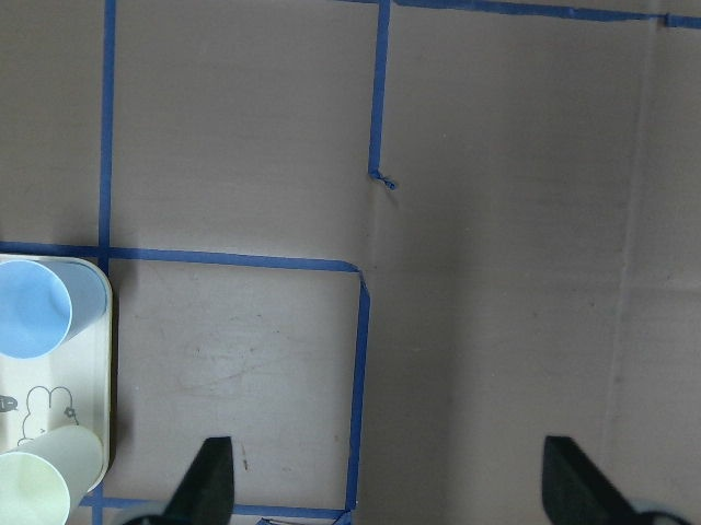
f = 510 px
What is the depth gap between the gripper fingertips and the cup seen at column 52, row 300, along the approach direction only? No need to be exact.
approx. 12 in

